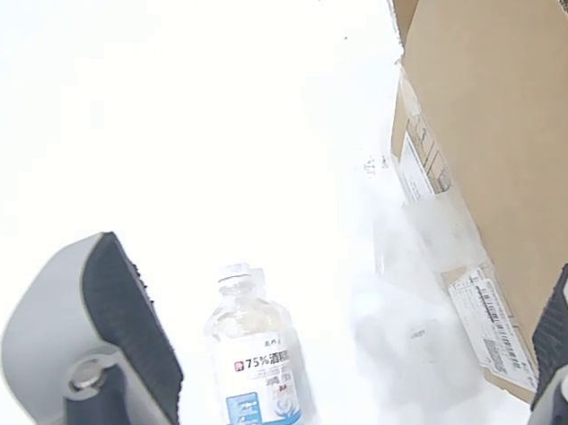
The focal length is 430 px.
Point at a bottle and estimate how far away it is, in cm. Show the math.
Pixel: (244, 333)
Edges: (215, 382), (293, 367)
Apparent span = sqrt((293 - 215)^2 + (382 - 367)^2) = 79 px
Physical span: about 6.3 cm
Distance = focal length * physical span / apparent span = 430 * 6.3 / 79 = 34.3 cm
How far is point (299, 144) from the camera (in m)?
0.431
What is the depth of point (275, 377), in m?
0.343
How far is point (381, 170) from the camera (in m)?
0.423
